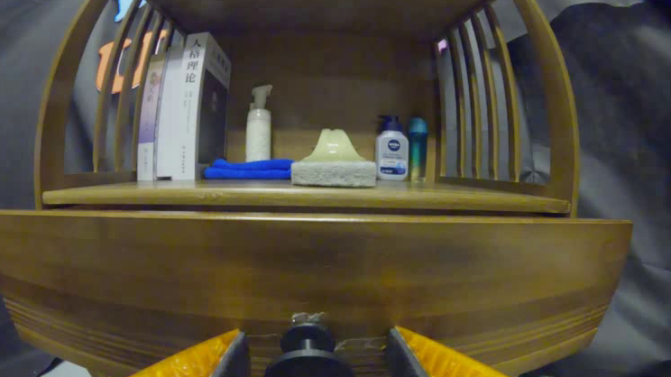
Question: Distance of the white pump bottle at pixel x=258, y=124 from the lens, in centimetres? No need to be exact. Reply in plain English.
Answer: Looks like 50 cm.

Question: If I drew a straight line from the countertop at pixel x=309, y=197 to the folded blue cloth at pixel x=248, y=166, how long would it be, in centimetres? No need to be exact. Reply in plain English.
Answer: Best guess: 24 cm.

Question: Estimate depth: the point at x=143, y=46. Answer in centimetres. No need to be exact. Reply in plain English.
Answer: About 36 cm.

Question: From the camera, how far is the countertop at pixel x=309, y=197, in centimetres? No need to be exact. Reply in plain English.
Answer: Looks like 20 cm.

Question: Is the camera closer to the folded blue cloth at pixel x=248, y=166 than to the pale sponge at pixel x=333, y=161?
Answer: No.

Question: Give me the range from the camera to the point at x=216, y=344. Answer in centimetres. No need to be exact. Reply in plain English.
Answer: I'd say 11 cm.

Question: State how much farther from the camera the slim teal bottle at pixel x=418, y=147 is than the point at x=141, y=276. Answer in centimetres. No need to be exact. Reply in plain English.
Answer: Looks like 45 cm.

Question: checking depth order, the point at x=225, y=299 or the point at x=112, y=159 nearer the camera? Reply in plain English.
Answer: It's the point at x=225, y=299.

